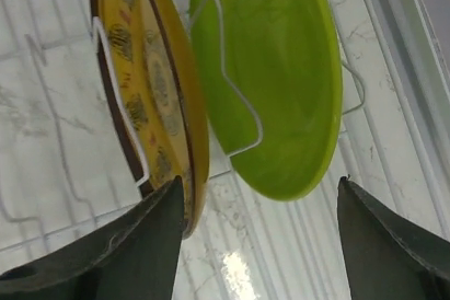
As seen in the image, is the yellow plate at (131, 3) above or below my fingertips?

above

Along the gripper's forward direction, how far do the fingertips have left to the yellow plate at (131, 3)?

10.6 centimetres

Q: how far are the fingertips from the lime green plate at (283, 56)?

8.8 centimetres

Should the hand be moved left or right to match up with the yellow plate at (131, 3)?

left

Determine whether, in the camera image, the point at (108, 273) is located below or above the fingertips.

below

